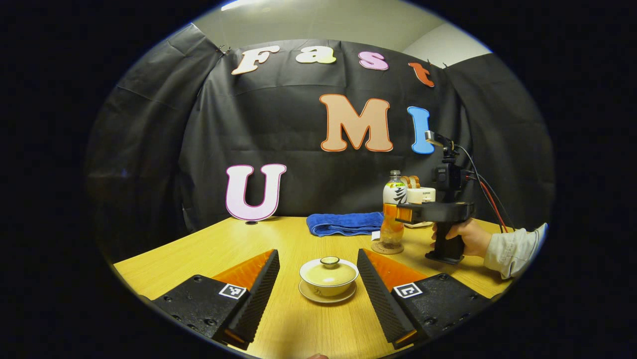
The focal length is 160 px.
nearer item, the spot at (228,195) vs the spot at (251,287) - the spot at (251,287)
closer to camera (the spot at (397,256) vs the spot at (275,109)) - the spot at (397,256)
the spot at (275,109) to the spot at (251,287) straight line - 81.0 centimetres
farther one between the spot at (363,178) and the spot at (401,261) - the spot at (363,178)
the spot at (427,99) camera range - 66.9 centimetres
